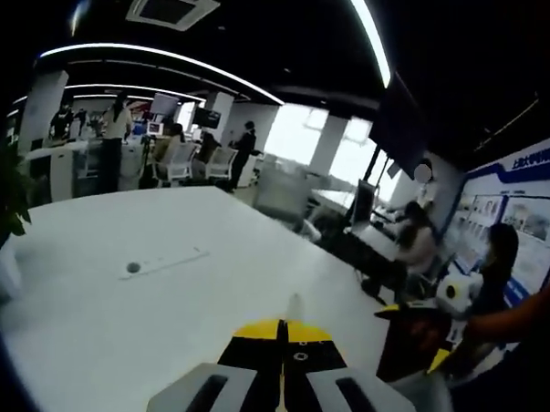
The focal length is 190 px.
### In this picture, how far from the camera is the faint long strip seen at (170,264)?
0.43 m

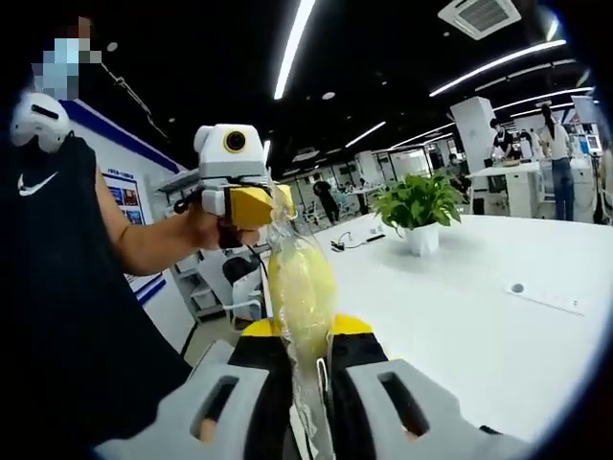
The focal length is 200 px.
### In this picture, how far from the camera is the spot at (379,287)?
0.63 m

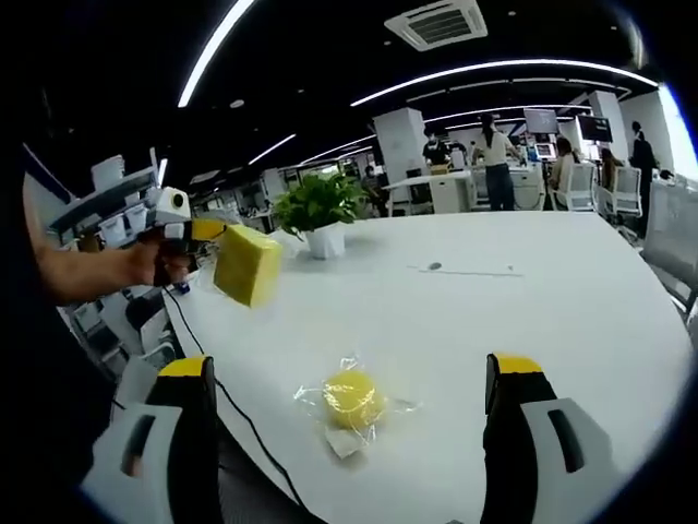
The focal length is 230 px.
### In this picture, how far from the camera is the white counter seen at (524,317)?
0.33 m

